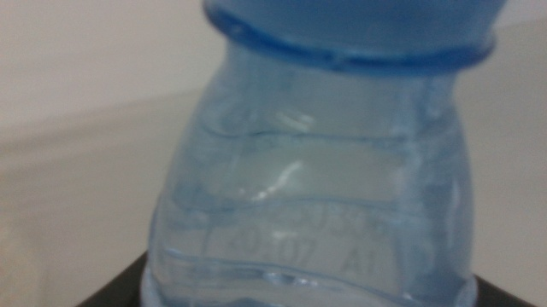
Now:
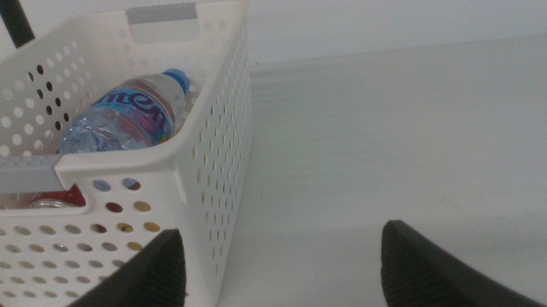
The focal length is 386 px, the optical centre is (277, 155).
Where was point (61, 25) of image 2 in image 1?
out of view
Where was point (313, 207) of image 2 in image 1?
out of view
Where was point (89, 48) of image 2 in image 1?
out of view
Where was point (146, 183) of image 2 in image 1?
out of view
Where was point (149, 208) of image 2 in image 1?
out of view
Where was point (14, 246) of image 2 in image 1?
out of view
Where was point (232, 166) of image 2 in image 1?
out of view
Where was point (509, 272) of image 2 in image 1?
out of view
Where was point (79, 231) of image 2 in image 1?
out of view
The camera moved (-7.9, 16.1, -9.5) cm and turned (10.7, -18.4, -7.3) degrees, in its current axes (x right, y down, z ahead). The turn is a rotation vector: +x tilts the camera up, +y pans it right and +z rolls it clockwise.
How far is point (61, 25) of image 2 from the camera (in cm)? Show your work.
Match in image 1: out of view, so can't triangulate
Depth by eye ≈ 38.0 cm
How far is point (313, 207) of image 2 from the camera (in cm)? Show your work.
Match in image 1: out of view, so can't triangulate
Depth by eye ≈ 34.0 cm
